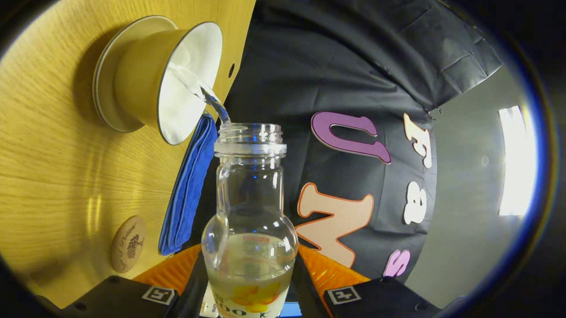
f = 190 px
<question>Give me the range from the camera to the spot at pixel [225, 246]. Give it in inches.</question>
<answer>3.4 inches</answer>
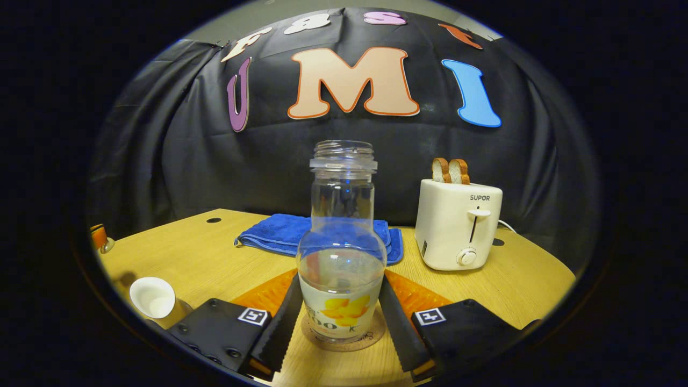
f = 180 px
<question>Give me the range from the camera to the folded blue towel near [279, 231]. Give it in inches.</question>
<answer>15.1 inches</answer>
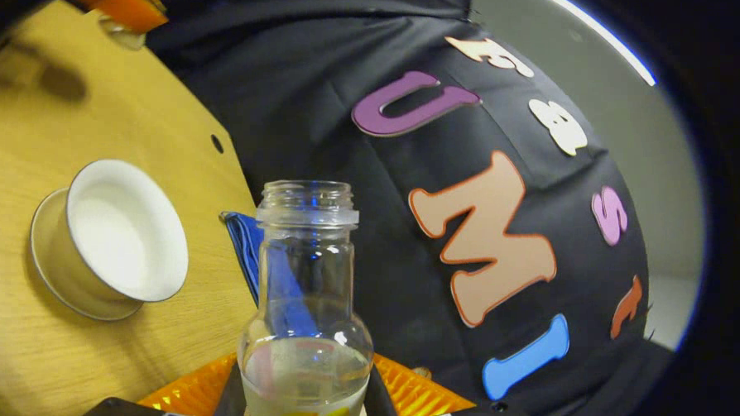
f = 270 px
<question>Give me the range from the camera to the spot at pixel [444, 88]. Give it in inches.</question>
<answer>25.8 inches</answer>
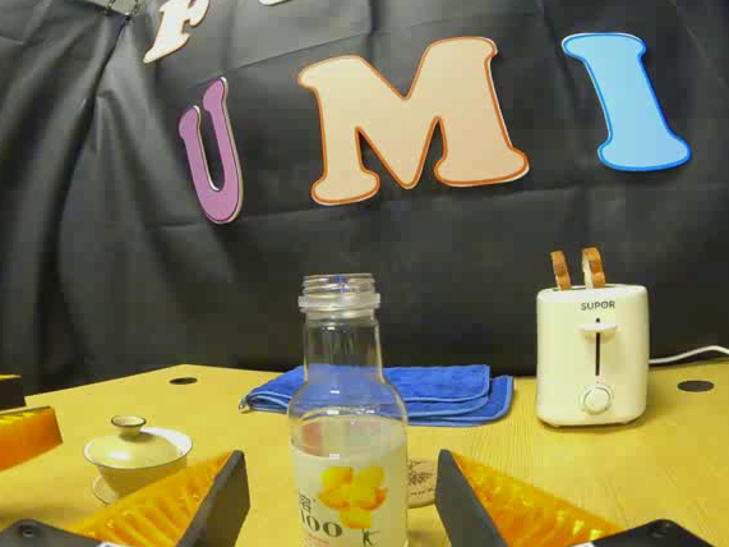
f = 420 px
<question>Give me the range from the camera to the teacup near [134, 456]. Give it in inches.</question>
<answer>8.8 inches</answer>
